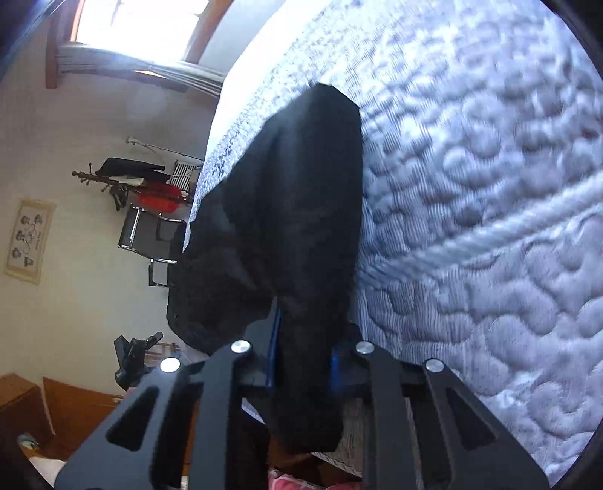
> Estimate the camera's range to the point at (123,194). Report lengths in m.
Somewhere near 1.781 meters.
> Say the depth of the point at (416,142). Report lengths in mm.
Depth: 119 millimeters.
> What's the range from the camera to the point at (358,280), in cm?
Roughly 15.5 centimeters from the viewpoint.
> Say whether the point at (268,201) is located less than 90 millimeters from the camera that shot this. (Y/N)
N
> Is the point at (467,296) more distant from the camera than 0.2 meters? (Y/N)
N
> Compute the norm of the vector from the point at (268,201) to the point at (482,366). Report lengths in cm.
About 15.1 centimeters apart.
